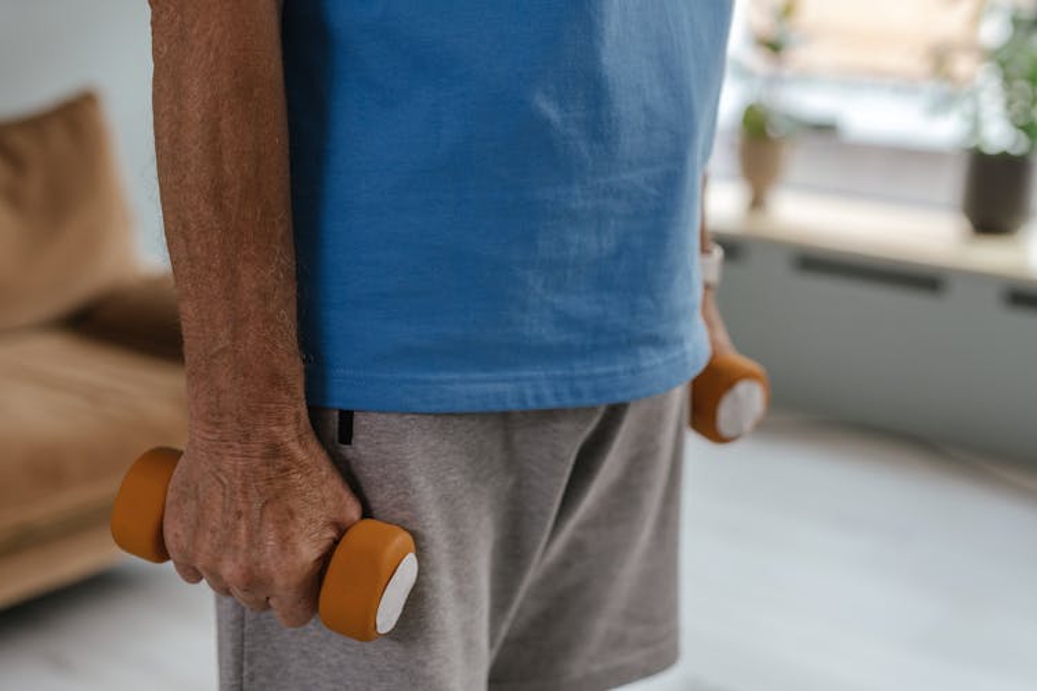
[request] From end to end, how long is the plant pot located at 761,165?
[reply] Around 15.7cm, longest side.
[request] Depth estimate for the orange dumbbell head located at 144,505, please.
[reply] Its depth is about 114.8cm.
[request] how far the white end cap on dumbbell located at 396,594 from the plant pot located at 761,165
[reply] Somewhere around 292.0cm.
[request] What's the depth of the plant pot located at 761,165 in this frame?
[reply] The camera is 392.2cm from the plant pot located at 761,165.
